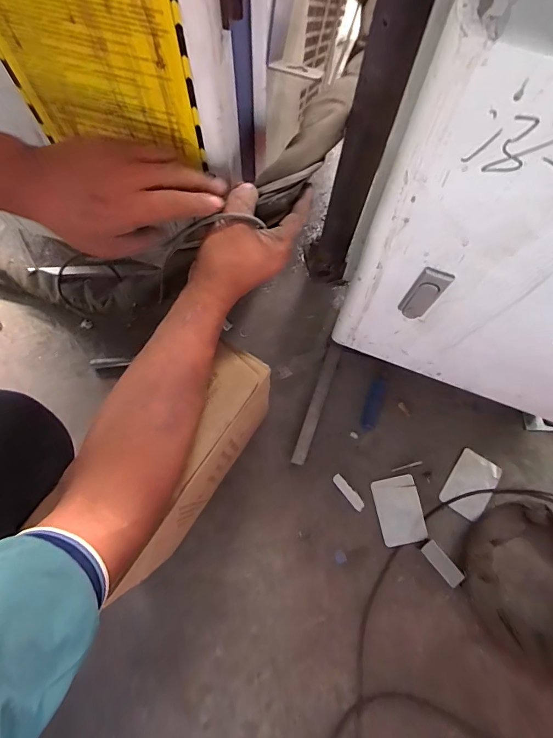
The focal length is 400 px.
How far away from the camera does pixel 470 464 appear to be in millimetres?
663

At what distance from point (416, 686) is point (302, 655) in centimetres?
16.5

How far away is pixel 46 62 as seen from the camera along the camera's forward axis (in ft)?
1.092

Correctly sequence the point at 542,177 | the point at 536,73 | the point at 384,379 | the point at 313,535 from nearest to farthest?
1. the point at 536,73
2. the point at 542,177
3. the point at 313,535
4. the point at 384,379

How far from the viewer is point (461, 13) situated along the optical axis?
195mm

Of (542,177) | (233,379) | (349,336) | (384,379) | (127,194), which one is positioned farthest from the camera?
(384,379)

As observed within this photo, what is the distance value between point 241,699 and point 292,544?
21.8 cm

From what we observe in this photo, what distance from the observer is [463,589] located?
23.46 inches

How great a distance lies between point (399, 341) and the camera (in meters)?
0.510

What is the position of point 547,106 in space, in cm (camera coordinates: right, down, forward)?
(14.4, -14.0, 21.2)

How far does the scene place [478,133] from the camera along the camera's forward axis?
239mm

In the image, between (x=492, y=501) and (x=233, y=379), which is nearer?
(x=233, y=379)

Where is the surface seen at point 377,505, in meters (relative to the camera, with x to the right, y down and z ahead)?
(0.160, 0.217, 0.634)

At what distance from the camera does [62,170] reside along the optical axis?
334mm

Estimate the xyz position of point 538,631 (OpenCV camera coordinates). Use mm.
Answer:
(382, 382, 581)

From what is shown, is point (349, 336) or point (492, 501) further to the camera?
point (492, 501)

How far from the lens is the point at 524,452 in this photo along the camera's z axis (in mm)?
663

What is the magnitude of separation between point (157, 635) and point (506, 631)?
1.692 ft

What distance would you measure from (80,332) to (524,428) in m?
0.792

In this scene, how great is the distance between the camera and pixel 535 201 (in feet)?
0.867

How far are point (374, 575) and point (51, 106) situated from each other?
0.690 m

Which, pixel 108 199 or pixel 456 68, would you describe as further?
pixel 108 199

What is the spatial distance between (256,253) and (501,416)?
1.749 ft
